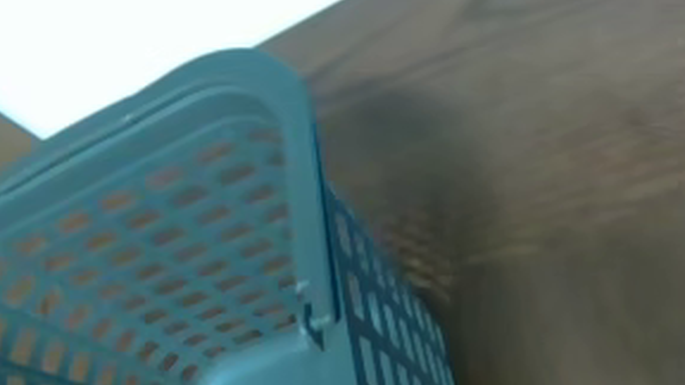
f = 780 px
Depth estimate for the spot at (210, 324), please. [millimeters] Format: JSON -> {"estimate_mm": 577}
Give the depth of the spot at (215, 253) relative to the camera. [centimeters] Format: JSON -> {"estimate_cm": 50.6}
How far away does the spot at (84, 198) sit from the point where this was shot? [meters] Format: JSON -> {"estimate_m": 0.448}
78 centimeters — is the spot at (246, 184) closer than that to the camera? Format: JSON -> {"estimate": true}
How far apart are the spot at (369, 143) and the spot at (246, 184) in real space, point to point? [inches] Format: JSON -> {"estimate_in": 10.1}
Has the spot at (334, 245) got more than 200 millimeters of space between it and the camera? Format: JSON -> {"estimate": true}
